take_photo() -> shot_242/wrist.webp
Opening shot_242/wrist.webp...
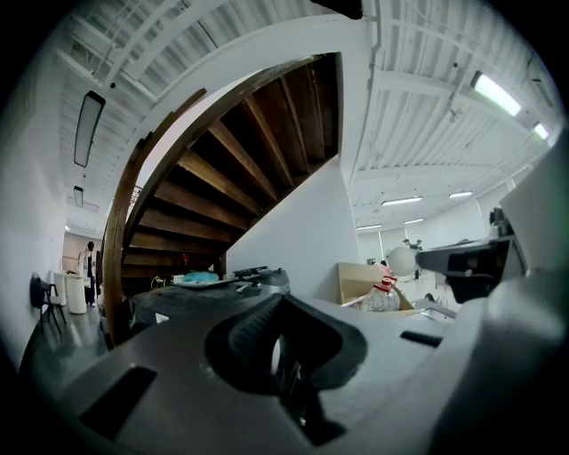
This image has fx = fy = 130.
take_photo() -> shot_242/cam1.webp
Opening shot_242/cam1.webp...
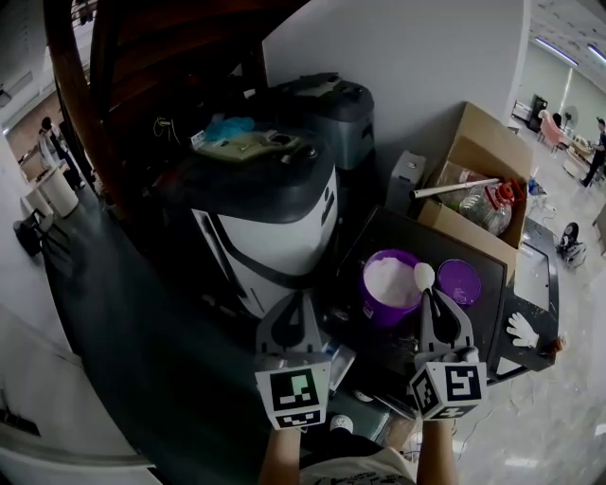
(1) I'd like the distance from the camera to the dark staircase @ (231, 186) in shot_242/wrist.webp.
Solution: 44.8 inches
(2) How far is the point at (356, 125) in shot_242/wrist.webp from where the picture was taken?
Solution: 40.7 inches
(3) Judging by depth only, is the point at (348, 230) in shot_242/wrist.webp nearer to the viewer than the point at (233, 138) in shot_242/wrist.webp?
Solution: no
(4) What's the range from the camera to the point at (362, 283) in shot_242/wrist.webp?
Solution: 45.2 inches
